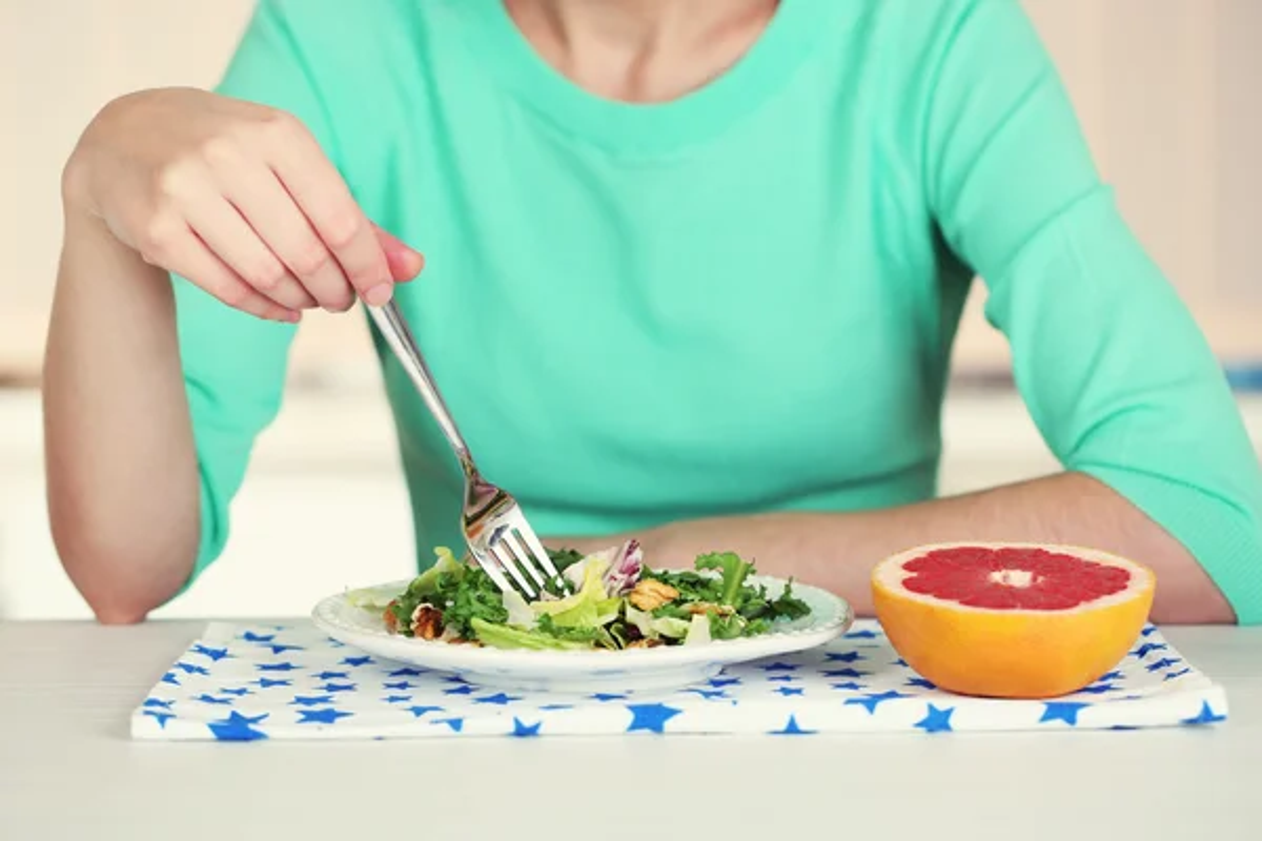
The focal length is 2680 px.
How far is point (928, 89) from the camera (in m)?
1.486
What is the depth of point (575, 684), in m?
1.076
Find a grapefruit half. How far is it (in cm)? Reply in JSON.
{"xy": [1012, 614], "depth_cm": 104.4}
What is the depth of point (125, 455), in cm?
137.5
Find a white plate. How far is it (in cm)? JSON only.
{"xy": [585, 665], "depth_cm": 103.6}
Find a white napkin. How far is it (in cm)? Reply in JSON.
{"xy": [720, 705], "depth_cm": 103.8}
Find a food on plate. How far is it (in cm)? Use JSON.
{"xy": [592, 604], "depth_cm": 108.9}
